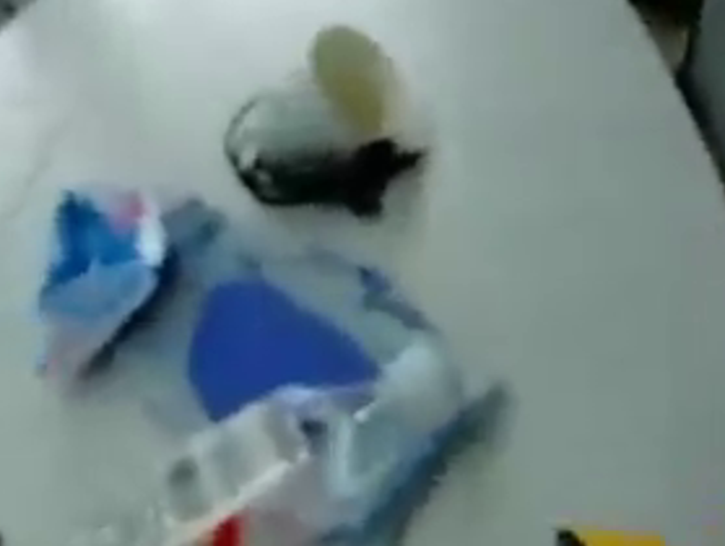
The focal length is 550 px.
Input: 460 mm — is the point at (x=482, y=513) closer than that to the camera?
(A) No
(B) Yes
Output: B
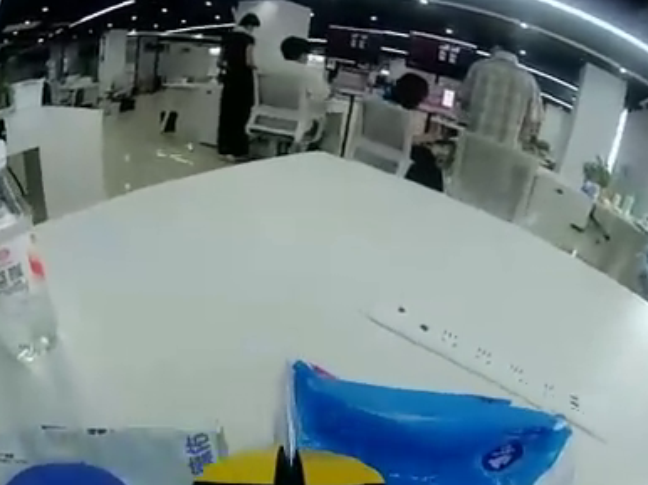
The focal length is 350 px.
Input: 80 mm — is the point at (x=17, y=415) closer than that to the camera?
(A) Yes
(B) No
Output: B
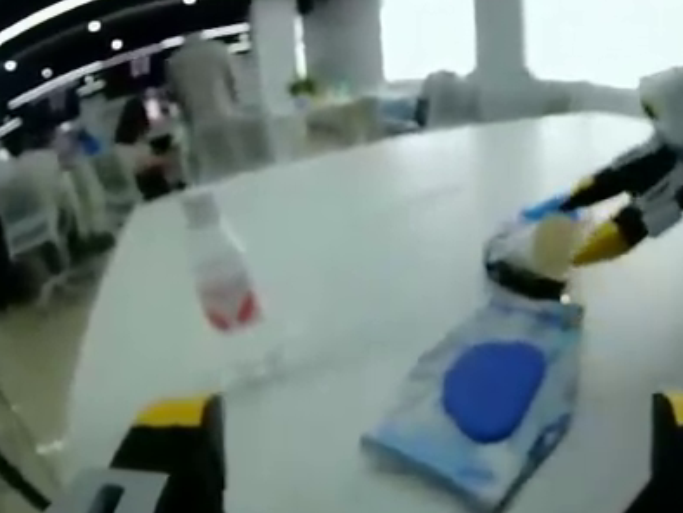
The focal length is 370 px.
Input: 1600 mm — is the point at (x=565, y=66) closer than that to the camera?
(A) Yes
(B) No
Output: B
